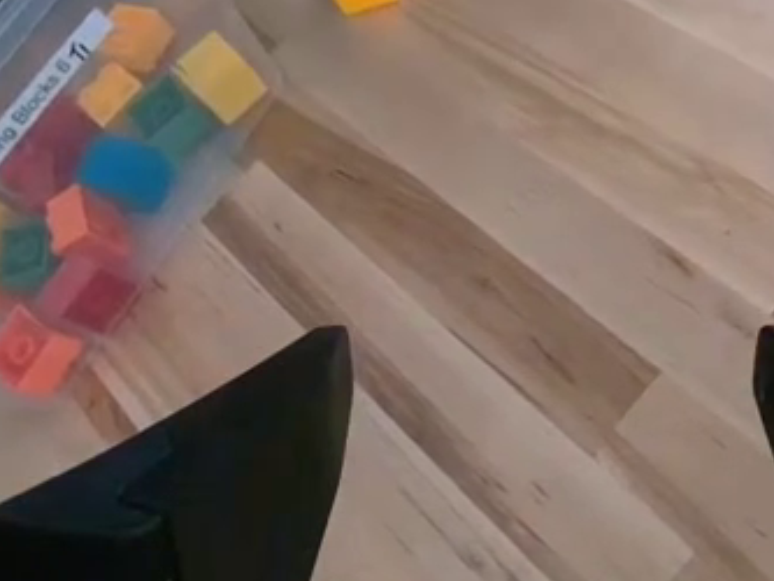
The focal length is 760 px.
Question: If x were measured leftward from the right edge, which of the yellow block at 221,77 and the image centre would have the higher x, the object or the centre?
Answer: The object

Question: Suppose the camera faces due south. Is the red block at 87,296 on the east or west side of the yellow block at 221,77?
Answer: East

Question: Treating the image as a 2D array with row 0 at the bottom, is the yellow block at 221,77 in a lower-numbered row than the red block at 87,296?
Answer: No

